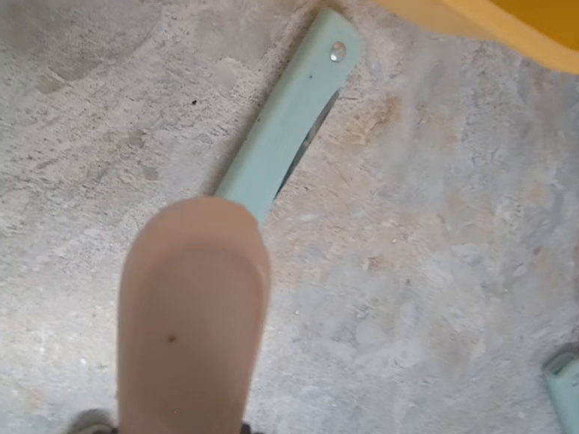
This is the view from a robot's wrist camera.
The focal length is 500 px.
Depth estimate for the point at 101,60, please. 15.7 cm from the camera.
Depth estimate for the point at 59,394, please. 18.8 cm from the camera.
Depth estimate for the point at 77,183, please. 16.6 cm from the camera.
